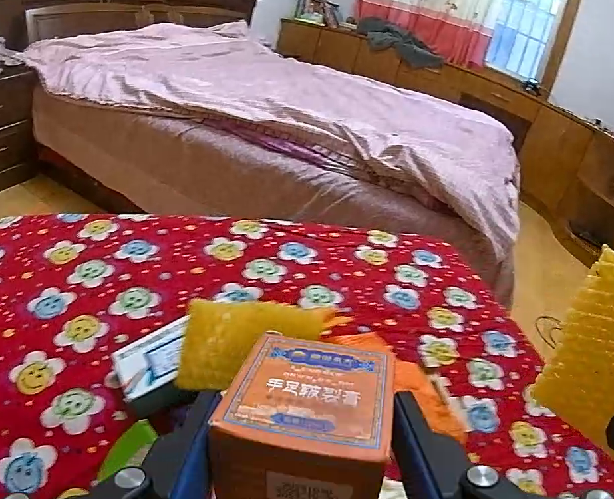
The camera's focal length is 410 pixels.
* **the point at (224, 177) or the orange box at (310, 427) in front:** the orange box at (310, 427)
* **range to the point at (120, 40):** 1.73m
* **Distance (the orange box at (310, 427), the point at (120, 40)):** 2.20m
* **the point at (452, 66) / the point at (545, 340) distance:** 2.29m
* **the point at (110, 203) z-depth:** 1.36m
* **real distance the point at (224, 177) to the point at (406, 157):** 0.47m
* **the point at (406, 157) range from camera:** 0.90m
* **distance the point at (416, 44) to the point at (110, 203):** 2.72m
